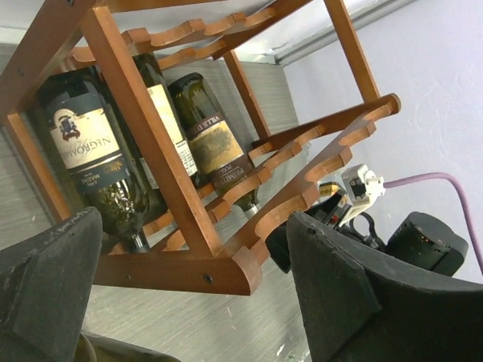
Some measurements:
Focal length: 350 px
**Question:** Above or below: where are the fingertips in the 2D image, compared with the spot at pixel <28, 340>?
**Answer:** Above.

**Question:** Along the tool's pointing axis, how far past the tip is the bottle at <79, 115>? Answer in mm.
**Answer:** About 197 mm.

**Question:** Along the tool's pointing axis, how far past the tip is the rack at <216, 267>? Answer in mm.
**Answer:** About 18 mm.

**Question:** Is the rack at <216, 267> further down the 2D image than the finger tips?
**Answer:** Yep.

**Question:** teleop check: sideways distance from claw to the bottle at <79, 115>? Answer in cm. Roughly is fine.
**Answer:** Left: 12 cm.

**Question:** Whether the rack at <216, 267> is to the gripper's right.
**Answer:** Yep.

